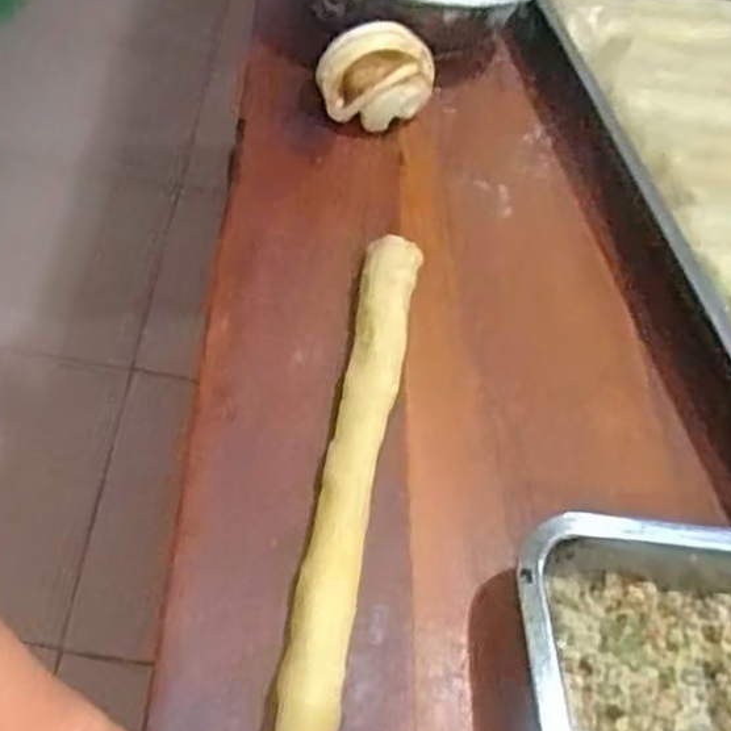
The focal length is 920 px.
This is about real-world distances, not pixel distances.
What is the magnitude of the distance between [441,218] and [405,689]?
13.52 inches

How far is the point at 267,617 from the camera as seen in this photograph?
18.06 inches

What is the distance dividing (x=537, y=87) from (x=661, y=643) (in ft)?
1.53

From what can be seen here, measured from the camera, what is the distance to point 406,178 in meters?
0.69

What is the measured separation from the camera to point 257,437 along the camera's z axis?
1.673 feet

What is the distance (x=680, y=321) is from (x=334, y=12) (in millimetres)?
365

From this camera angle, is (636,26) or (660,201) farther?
(636,26)

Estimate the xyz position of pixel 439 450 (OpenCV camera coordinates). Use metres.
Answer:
(0.042, 0.048, 0.548)

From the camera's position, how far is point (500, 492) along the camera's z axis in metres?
0.52

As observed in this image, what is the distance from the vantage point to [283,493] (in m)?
0.49

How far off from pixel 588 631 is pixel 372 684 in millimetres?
105

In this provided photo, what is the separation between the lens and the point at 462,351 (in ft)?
1.96

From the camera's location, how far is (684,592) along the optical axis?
19.53 inches

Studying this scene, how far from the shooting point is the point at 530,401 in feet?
1.91

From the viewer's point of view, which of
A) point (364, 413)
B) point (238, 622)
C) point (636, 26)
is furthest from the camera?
point (636, 26)

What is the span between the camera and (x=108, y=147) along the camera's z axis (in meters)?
1.67

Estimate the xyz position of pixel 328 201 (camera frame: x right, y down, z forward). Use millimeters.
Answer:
(-29, -121, 669)

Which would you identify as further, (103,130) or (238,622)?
(103,130)

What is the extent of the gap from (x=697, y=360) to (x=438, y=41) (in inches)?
13.23

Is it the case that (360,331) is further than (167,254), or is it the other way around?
(167,254)

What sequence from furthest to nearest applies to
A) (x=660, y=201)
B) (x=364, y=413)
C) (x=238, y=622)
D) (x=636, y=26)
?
(x=636, y=26)
(x=660, y=201)
(x=364, y=413)
(x=238, y=622)

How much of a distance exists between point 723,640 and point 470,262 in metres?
0.29

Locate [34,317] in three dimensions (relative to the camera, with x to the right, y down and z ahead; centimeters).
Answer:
(-53.1, -7.8, 143.9)
